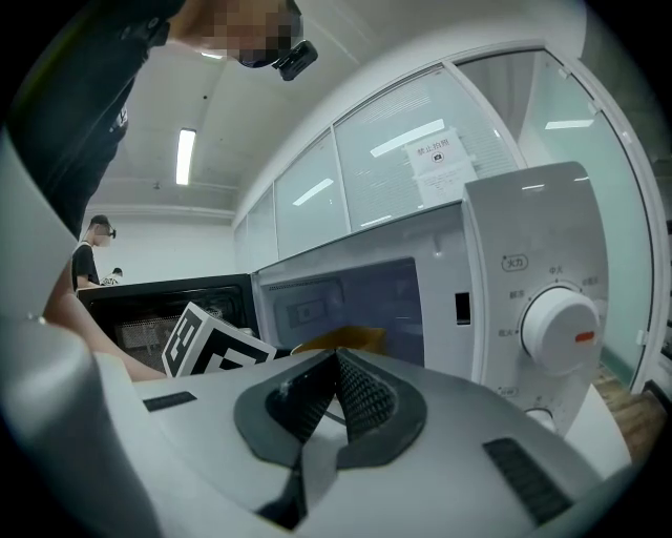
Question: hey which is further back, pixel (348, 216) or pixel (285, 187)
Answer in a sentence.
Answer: Checking pixel (348, 216) against pixel (285, 187), the farther from the camera turns out to be pixel (285, 187).

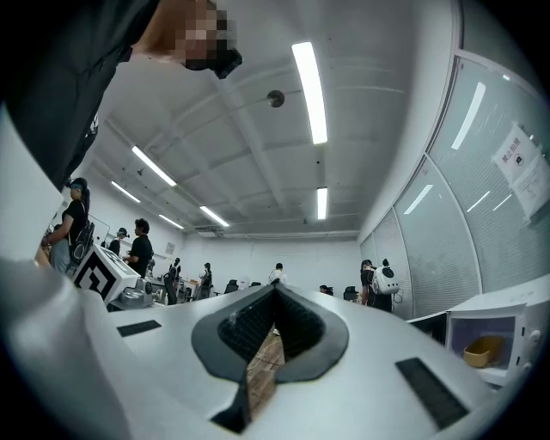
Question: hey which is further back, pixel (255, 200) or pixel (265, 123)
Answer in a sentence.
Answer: Checking pixel (255, 200) against pixel (265, 123), the farther from the camera turns out to be pixel (255, 200).

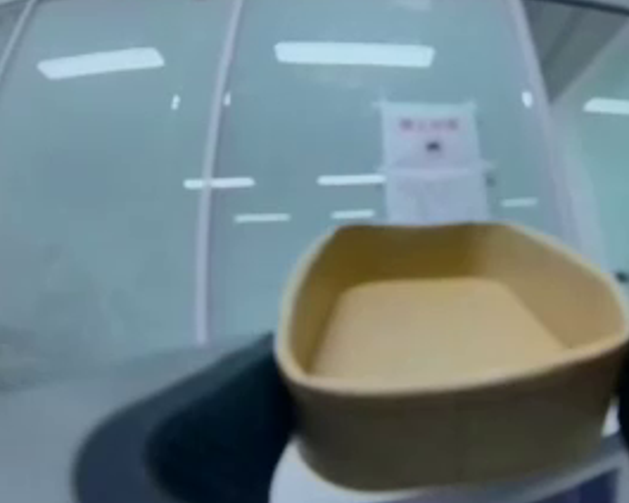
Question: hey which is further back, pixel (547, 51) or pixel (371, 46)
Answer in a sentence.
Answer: Checking pixel (547, 51) against pixel (371, 46), the farther from the camera turns out to be pixel (547, 51).

